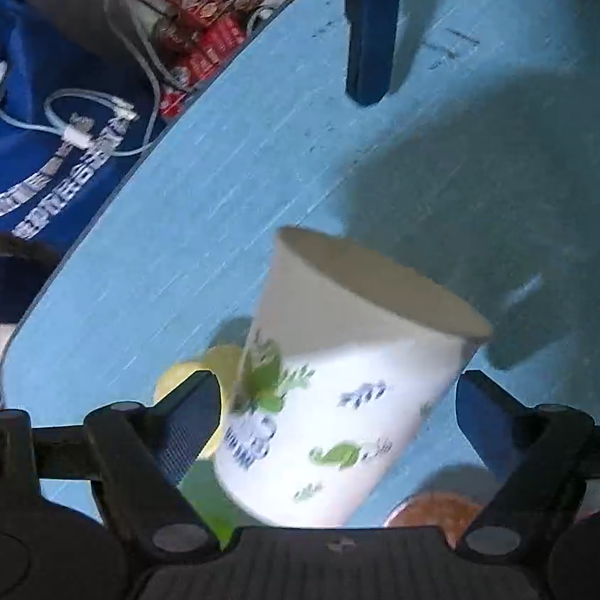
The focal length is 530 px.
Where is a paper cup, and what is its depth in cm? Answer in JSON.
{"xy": [357, 344], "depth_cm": 12.2}
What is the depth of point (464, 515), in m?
0.162
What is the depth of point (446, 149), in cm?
18.9
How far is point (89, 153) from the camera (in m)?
0.515
